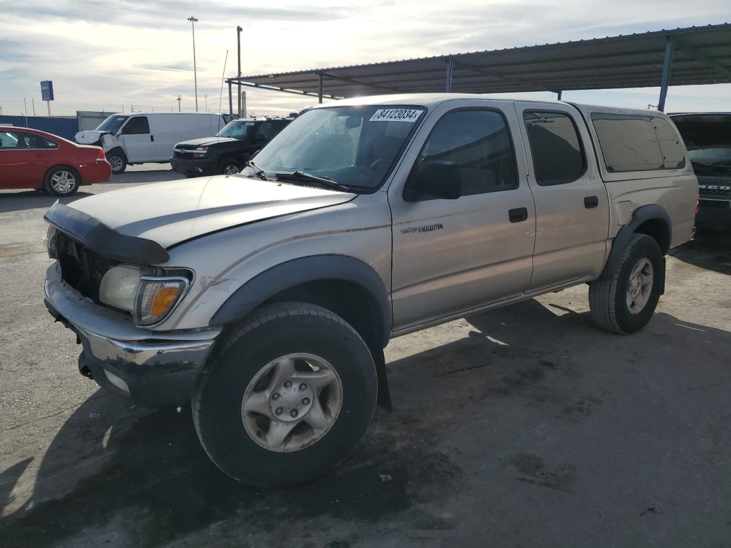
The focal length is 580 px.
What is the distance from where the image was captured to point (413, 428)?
339 centimetres

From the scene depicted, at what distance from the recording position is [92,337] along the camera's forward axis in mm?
2510

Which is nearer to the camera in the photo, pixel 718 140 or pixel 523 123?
pixel 523 123

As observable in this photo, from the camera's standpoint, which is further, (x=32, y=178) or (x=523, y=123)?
(x=32, y=178)

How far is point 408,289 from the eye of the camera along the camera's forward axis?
3248mm

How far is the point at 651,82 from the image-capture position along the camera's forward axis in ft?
62.8

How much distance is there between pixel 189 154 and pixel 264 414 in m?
13.2

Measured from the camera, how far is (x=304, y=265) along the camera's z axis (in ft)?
8.84

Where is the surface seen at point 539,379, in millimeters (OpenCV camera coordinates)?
(1232, 747, 4113)

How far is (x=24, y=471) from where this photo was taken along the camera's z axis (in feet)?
9.44

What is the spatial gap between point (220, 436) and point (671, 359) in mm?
3582

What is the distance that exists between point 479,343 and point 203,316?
9.50 feet

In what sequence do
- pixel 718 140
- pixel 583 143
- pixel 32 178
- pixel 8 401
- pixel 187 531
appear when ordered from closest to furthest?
pixel 187 531
pixel 8 401
pixel 583 143
pixel 718 140
pixel 32 178

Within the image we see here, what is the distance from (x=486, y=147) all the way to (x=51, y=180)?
38.3 feet

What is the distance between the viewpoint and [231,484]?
2803 millimetres

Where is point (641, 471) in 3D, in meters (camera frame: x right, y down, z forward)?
(1.41, 1.01, 2.97)

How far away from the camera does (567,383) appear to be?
4039 millimetres

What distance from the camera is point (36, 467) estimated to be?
292 centimetres

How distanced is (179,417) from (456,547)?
1.84m

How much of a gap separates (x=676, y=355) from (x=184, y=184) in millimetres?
3894

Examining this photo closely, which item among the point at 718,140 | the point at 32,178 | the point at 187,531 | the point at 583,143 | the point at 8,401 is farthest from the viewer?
the point at 32,178

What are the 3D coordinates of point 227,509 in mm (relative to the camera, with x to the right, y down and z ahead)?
(-624, 1061, 2615)

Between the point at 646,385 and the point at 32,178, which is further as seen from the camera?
the point at 32,178
